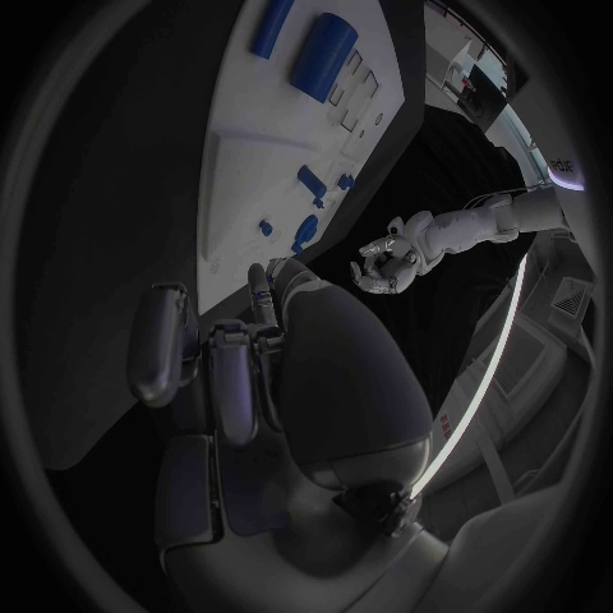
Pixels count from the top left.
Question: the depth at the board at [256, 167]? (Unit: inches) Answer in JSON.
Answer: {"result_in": 5.2}

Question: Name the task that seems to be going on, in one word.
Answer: Assembly

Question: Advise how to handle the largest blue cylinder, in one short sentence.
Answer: Grip it gently around its curved sides and lift it straight off the surface.

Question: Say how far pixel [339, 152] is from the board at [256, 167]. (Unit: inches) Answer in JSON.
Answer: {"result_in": 6.9}

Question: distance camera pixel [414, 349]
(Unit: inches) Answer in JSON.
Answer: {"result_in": 36.0}

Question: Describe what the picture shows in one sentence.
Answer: A dim fisheye view from a robot's wrist shows its dark jointed fingers in front of a pale surface holding several blue parts, with another robotic arm and hand to the right.

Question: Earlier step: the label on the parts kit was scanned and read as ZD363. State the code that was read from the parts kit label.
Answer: ZD363

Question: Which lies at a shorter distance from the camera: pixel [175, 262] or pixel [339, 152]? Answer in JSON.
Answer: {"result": "pixel [175, 262]"}

